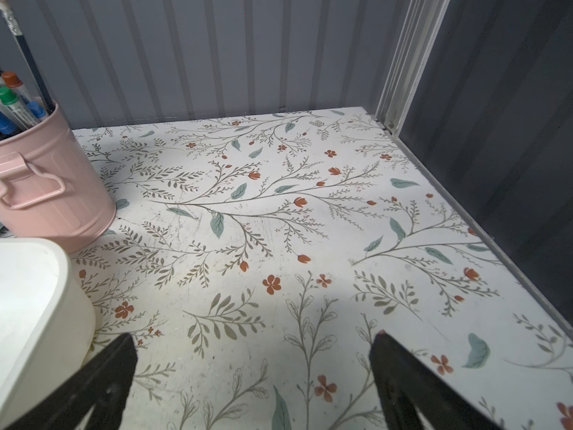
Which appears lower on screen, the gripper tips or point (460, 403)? point (460, 403)
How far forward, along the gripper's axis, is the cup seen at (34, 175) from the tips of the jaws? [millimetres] roughly 119 millimeters
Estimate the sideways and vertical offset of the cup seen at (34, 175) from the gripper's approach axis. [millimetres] left: 179 millimeters / up: 25 millimeters
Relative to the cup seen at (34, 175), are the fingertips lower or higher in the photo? lower
